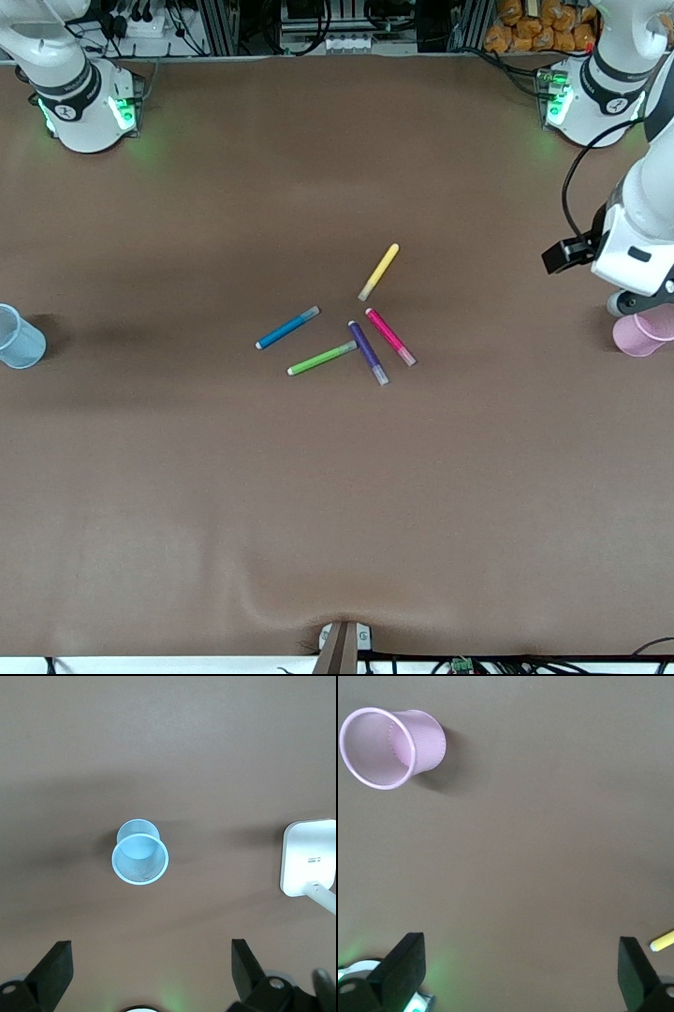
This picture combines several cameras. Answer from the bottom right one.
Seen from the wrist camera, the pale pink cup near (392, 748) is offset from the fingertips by 19.9 centimeters left.
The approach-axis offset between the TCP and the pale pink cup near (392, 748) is 30.5 centimeters.
